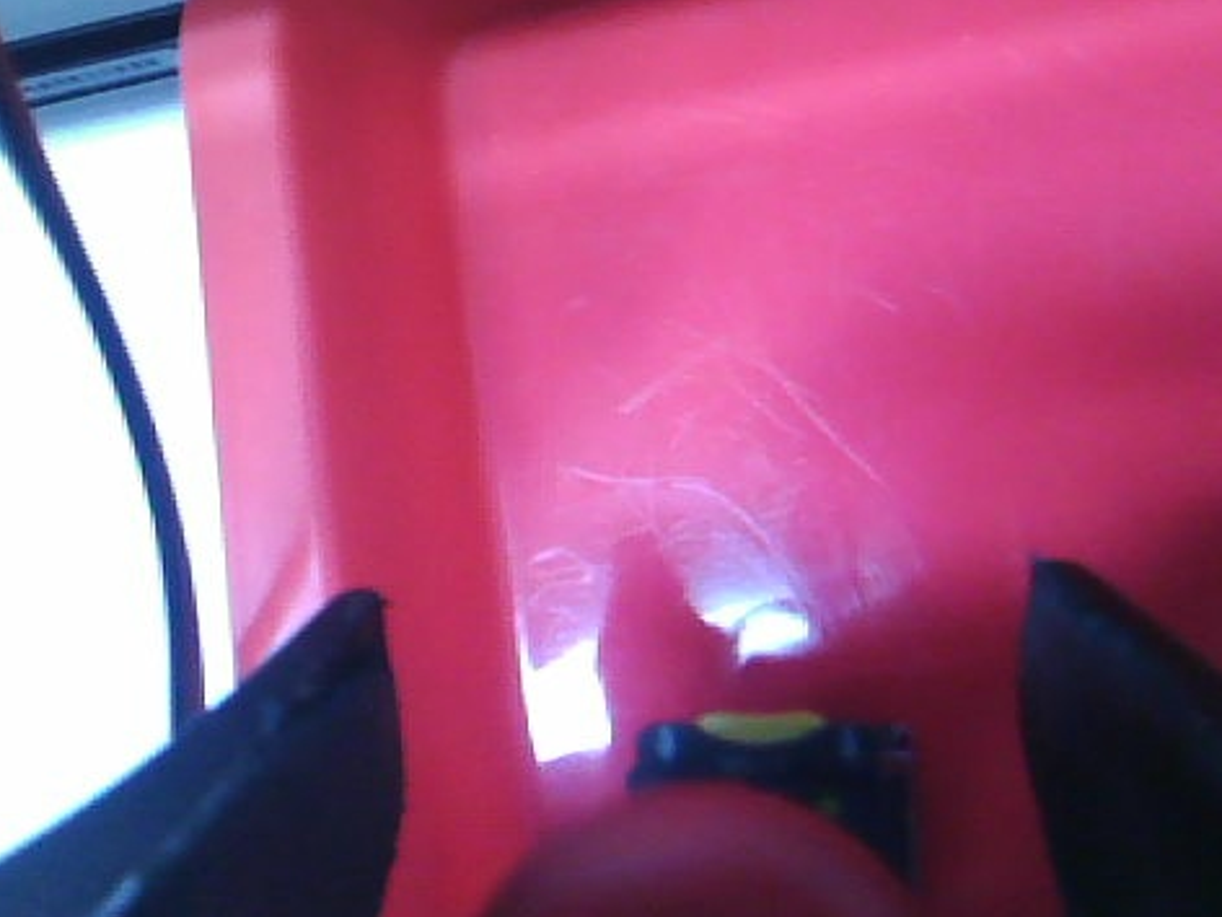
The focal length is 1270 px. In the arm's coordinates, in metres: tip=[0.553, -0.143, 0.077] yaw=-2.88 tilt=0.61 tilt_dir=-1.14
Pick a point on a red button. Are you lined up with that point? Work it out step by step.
Red button: pixel (700, 887)
Spot straight below the gripper: (773, 666)
Gap right in the image ≈ -0.006 m
Gap up in the image ≈ -0.022 m
Image right, in the arm's axes = (cos(yaw), sin(yaw)) = (cos(-2.88), sin(-2.88)) = (-0.966, -0.259)
Image up, in the arm's axes = (-sin(yaw), cos(yaw)) = (0.259, -0.966)
Move = gap right × image right + gap up × image up = -0.006 × (-0.966, -0.259) + (-0.022) × (0.259, -0.966) = (0.000, 0.023) m
New position = tip + move = (0.553, -0.143) + (0.000, 0.023) = (0.553, -0.120) m
Distance to move = √(0.000² + 0.023²) = 0.023 m
Lined up (within 0.02 m)? 0.023 ≥ 0.02, so no
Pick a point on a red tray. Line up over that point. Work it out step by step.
Red tray: pixel (964, 203)
Spot straight below the gripper: (773, 666)
Gap right in the image ≈ 0.028 m
Gap up in the image ≈ 0.060 m
Image right, in the arm's axes = (cos(yaw), sin(yaw)) = (cos(-2.88), sin(-2.88)) = (-0.966, -0.259)
Image up, in the arm's axes = (-sin(yaw), cos(yaw)) = (0.259, -0.966)
Move = gap right × image right + gap up × image up = 0.028 × (-0.966, -0.259) + 0.060 × (0.259, -0.966) = (-0.012, -0.065) m
New position = tip + move = (0.553, -0.143) + (-0.012, -0.065) = (0.541, -0.208) m
Distance to move = √((-0.012)² + (-0.065)²) = 0.066 m
Lined up to begin with (within 0.02 m)? 0.066 ≥ 0.02, so no
